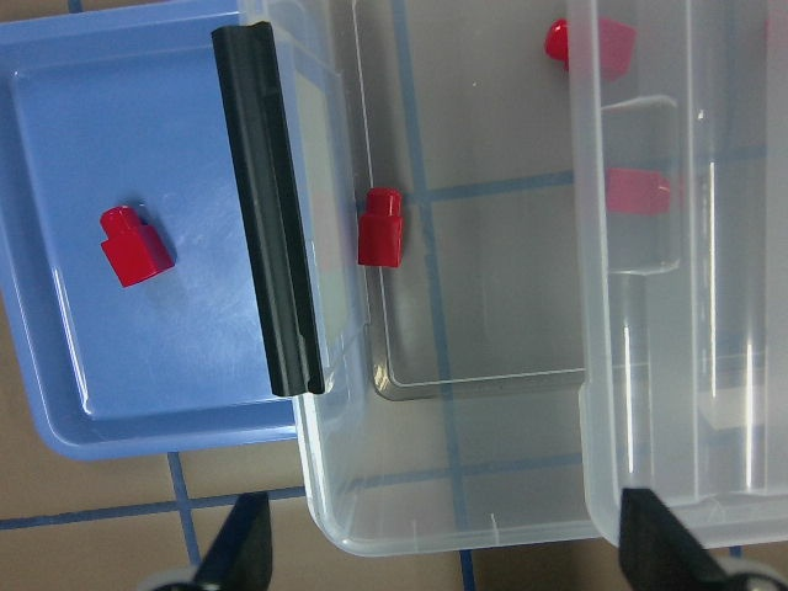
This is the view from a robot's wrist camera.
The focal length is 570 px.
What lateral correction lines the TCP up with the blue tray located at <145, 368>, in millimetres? Should be 221mm to the left.
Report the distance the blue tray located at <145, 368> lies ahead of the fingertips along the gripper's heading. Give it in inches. Approximately 12.0in.
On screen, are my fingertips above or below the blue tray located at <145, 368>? In the picture, the fingertips are below the blue tray located at <145, 368>.
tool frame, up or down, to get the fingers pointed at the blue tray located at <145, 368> The gripper should go down.
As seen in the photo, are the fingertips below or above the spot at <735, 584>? In the photo, the fingertips are above the spot at <735, 584>.
